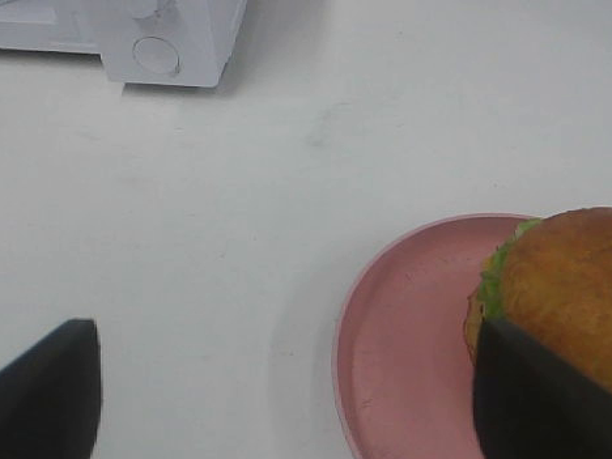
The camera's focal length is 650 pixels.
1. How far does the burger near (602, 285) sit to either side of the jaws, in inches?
right: 5.5 inches
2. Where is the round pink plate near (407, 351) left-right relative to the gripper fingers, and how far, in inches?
right: 2.9 inches
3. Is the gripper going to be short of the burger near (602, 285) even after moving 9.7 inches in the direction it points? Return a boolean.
false
